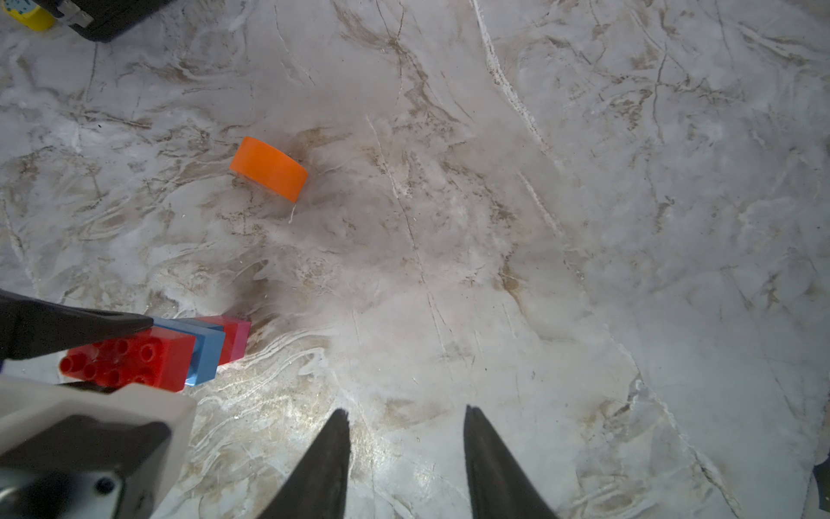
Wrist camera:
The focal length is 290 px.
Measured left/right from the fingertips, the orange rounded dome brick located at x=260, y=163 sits 13.1cm left.
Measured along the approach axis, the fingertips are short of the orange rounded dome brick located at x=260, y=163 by 19.8cm.
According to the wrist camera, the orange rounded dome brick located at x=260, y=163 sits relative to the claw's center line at 4.2cm up.
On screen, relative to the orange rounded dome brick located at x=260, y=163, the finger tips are lower.
